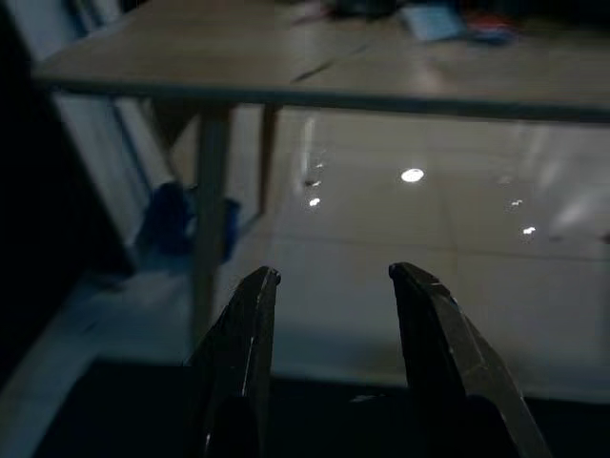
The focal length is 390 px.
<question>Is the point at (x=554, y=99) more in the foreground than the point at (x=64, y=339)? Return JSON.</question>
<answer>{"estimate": true}</answer>
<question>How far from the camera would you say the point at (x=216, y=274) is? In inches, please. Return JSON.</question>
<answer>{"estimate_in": 27.1}</answer>
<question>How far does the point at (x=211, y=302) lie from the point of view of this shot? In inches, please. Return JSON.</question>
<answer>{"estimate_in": 28.6}</answer>
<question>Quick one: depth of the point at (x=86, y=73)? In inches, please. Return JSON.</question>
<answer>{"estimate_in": 15.3}</answer>
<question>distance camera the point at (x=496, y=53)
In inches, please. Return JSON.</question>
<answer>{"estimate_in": 15.7}</answer>
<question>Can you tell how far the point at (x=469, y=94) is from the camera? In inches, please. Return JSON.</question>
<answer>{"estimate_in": 13.0}</answer>
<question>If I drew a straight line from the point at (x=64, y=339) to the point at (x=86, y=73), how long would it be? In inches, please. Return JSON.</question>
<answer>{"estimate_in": 32.7}</answer>
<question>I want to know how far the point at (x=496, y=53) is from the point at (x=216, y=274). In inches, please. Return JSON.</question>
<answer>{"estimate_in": 20.5}</answer>
